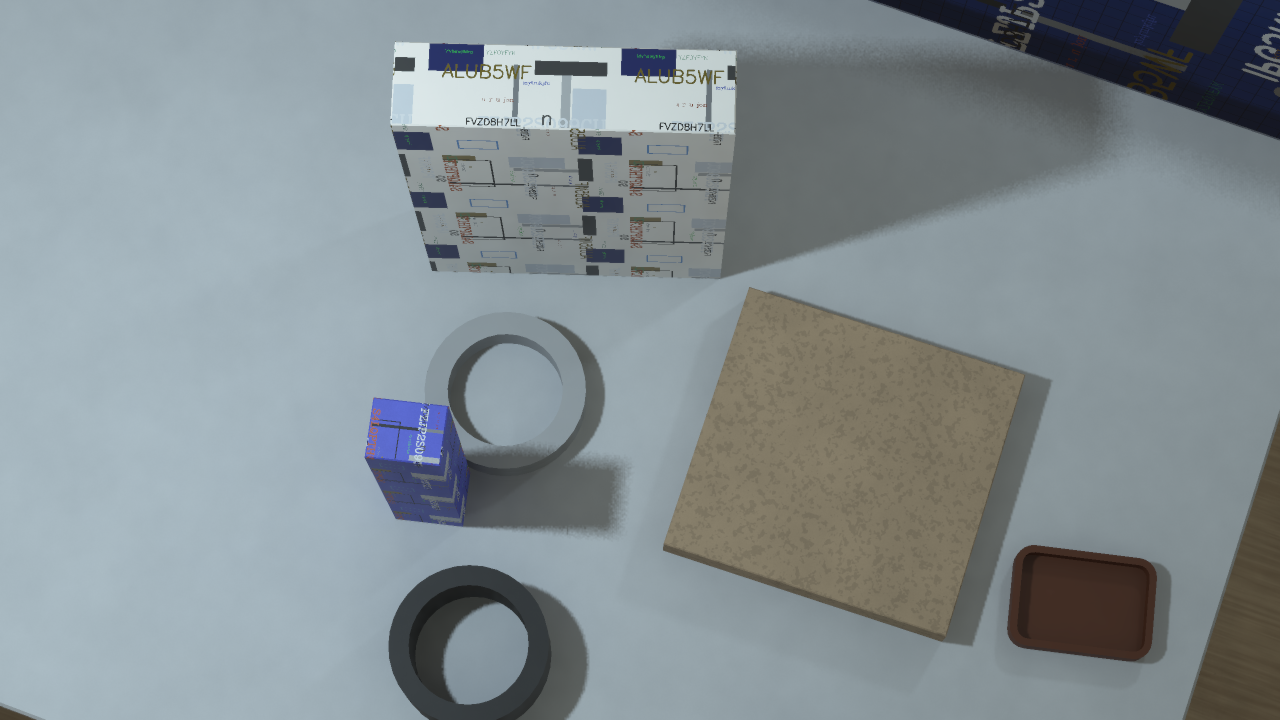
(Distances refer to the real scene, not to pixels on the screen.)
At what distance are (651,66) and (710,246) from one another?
0.23 metres

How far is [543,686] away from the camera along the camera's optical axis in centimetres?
163.1

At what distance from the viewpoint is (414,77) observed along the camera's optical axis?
1428 mm

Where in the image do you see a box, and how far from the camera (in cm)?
[845, 464], 164.5 cm

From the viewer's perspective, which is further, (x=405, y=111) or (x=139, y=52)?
(x=139, y=52)

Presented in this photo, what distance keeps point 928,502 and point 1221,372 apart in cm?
22.4

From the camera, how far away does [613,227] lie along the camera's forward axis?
159.7 centimetres

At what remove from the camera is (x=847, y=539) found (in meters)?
1.63

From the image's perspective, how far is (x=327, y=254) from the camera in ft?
5.60

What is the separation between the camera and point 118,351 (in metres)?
1.69

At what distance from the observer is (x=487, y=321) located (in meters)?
1.67

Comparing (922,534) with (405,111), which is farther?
(922,534)

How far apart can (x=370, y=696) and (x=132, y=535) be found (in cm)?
19.2

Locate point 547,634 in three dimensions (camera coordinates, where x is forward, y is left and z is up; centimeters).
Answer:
(159.5, 5.9, -17.4)

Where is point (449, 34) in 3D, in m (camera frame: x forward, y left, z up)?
(1.747, 0.132, 0.226)

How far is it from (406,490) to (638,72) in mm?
312

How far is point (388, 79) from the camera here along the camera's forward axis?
173.9 cm
